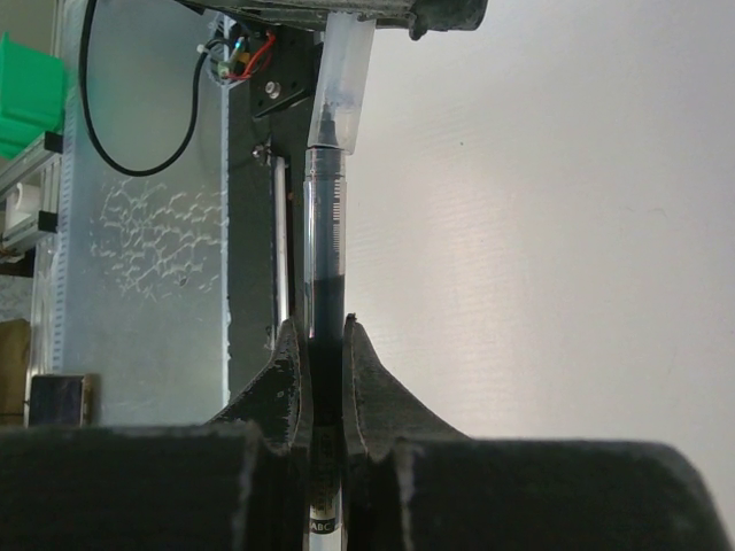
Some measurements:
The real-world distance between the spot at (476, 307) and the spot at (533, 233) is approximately 5.3 cm.
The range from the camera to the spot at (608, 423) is 25.1 cm.
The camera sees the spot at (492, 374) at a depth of 28.7 cm.
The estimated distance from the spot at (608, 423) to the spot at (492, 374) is 6.2 cm.
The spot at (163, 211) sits 50.8 cm from the camera.
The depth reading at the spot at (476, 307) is 29.9 cm.
